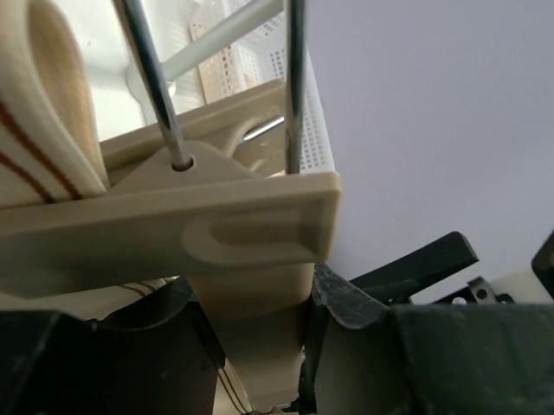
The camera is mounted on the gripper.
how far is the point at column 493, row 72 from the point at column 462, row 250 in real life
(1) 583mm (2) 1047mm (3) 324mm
(1)
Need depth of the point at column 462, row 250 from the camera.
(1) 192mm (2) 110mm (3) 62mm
(1)
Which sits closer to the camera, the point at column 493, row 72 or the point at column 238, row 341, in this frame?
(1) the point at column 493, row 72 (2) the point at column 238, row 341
(2)
